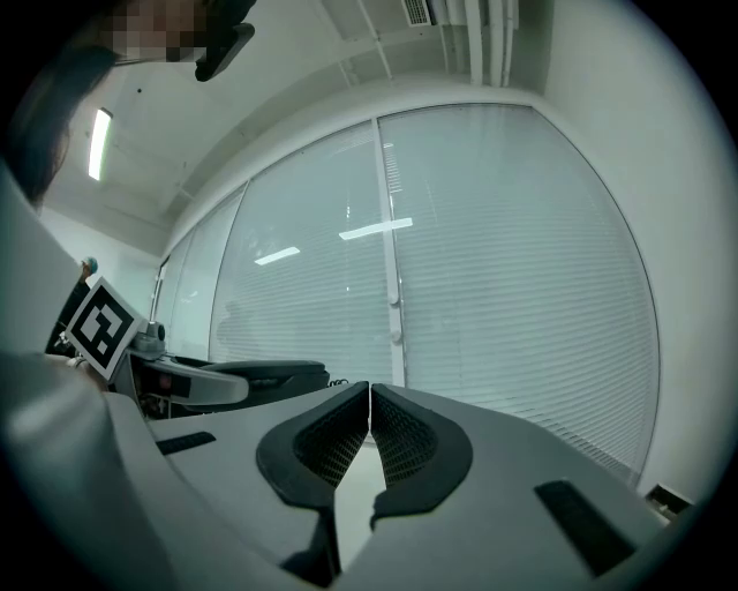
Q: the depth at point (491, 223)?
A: approx. 47.5 centimeters
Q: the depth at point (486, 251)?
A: approx. 46.2 centimeters
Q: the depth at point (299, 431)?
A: approx. 5.5 centimeters
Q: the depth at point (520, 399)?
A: approx. 33.6 centimeters
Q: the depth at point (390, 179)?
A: approx. 64.3 centimeters
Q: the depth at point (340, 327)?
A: approx. 54.5 centimeters
